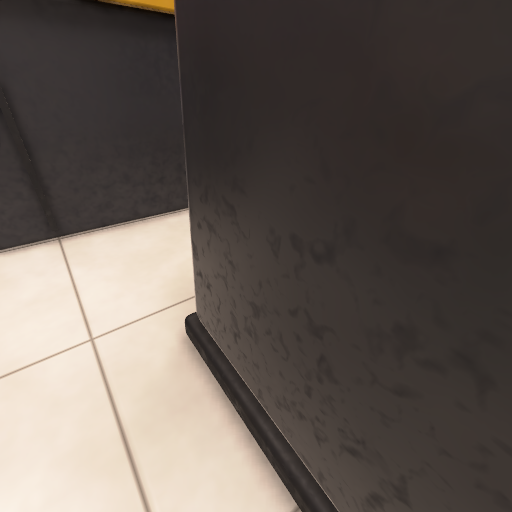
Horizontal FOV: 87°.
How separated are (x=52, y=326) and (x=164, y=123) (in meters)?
0.872

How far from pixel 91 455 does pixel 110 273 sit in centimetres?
58.7

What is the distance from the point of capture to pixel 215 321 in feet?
1.979

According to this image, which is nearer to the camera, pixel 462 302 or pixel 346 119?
pixel 462 302

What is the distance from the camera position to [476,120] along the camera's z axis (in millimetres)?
152

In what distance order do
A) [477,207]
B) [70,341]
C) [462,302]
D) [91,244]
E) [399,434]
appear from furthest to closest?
[91,244]
[70,341]
[399,434]
[462,302]
[477,207]

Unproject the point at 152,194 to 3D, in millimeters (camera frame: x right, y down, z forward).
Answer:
(-488, -290, 1272)

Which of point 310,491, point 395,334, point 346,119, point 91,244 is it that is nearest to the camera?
point 346,119

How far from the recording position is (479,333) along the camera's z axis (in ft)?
0.604

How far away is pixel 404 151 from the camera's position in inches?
7.36

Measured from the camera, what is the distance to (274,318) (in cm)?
39.5

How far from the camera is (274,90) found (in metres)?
0.263

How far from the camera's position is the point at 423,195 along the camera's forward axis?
0.609 feet

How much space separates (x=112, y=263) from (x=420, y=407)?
1.053 m

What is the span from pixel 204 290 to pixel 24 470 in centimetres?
47.4

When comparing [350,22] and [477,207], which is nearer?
[477,207]

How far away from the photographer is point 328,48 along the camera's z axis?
20.8cm

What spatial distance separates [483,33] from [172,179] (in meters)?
1.290

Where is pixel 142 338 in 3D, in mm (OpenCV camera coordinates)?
(-324, 236, 771)

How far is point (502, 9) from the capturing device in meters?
0.132

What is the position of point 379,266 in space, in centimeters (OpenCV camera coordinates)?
(10.5, 0.9, 23.0)

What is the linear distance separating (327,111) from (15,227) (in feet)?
4.089

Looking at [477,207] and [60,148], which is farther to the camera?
[60,148]
